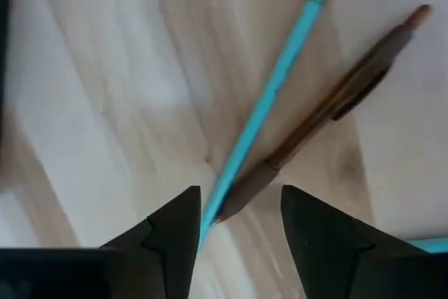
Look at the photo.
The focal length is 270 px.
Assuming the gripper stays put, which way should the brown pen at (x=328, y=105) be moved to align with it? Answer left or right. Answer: left
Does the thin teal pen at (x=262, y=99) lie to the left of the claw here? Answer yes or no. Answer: no
